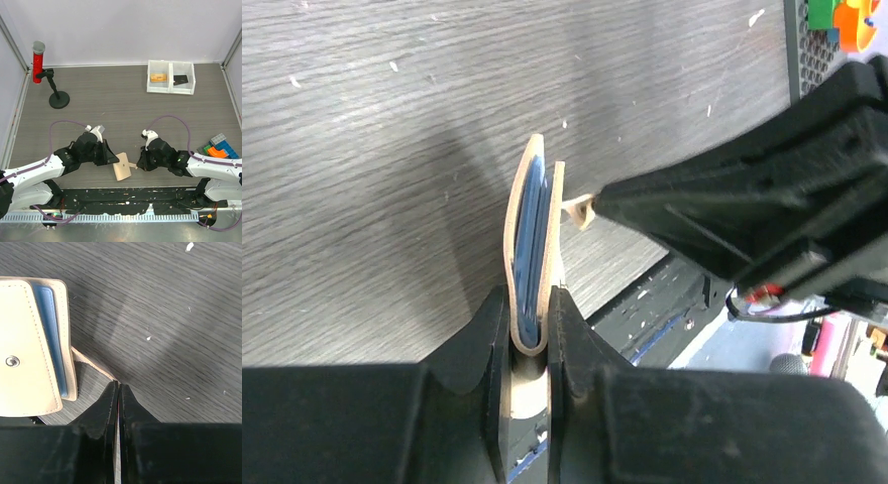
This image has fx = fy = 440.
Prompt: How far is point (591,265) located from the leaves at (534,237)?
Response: 14.3cm

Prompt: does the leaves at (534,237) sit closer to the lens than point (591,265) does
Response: yes

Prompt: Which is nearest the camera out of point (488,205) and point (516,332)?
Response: point (516,332)

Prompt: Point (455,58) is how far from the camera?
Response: 17.0cm

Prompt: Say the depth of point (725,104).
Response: 35.3cm

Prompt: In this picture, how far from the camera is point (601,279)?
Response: 28.8cm

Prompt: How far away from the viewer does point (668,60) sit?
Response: 27.8cm

